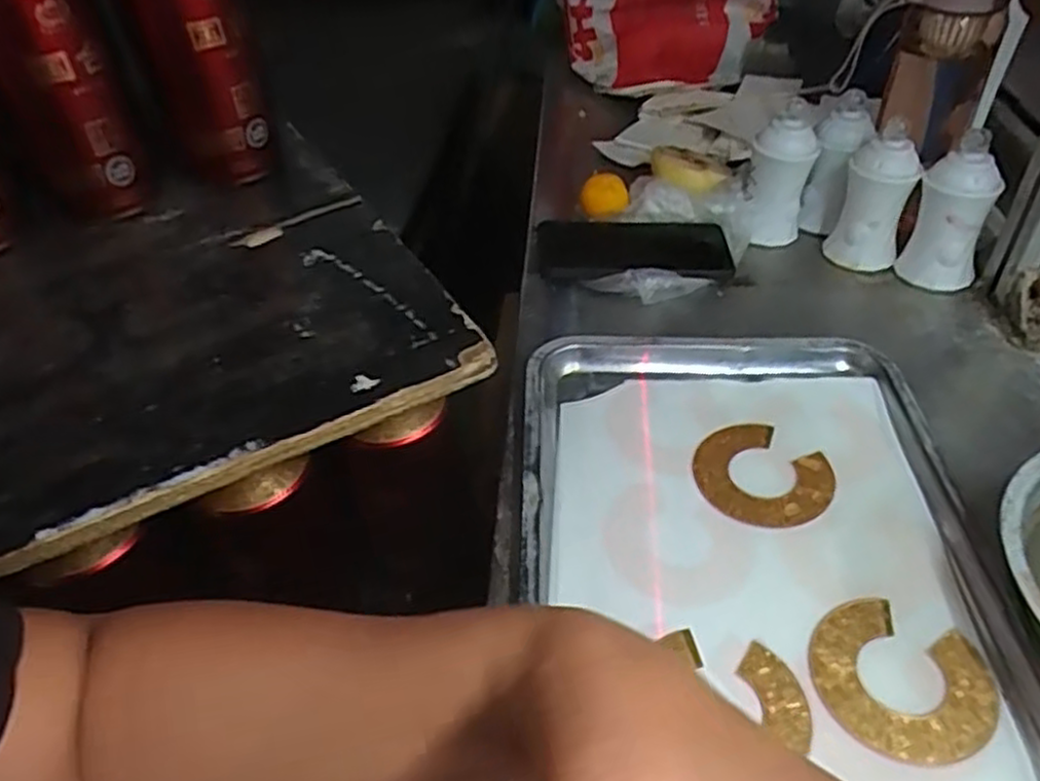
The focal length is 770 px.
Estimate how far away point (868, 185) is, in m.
0.614
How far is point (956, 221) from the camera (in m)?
0.585
